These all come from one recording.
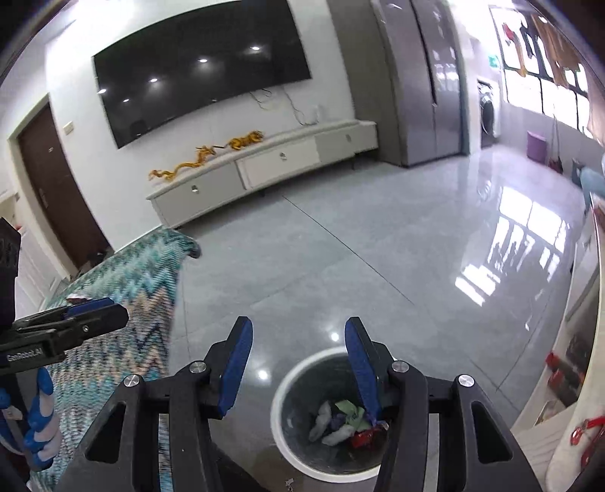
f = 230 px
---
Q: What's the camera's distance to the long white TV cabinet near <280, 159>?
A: Roughly 1.53 metres from the viewpoint.
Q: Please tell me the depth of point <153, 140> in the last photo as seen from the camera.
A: Depth: 1.27 metres.
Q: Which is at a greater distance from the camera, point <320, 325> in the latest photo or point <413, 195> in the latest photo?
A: Point <413, 195> in the latest photo is the more distant one.
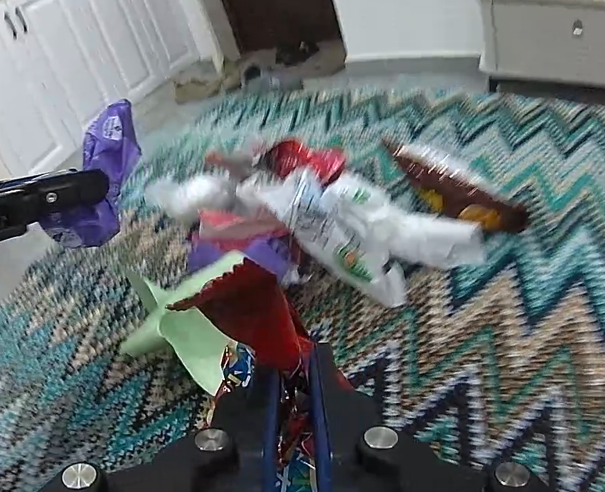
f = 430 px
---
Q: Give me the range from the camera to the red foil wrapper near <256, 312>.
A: Close to 0.12 metres.
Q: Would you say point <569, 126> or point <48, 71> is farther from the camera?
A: The more distant is point <48, 71>.
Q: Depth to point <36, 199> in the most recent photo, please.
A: About 0.16 metres from the camera.
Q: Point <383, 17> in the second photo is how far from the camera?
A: 1.53 metres, roughly.
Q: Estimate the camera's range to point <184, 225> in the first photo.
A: 1.70 metres or so.
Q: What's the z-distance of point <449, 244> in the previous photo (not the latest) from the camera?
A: Looks like 0.93 metres.
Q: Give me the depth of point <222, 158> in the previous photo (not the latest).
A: Close to 1.41 metres.
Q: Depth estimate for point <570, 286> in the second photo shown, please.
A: Roughly 0.20 metres from the viewpoint.
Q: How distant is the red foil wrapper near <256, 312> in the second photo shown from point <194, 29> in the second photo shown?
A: They're about 2.68 metres apart.
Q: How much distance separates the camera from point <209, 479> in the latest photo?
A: Estimated at 0.07 metres.
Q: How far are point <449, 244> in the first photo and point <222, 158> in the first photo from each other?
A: It comes to 1.47 metres.
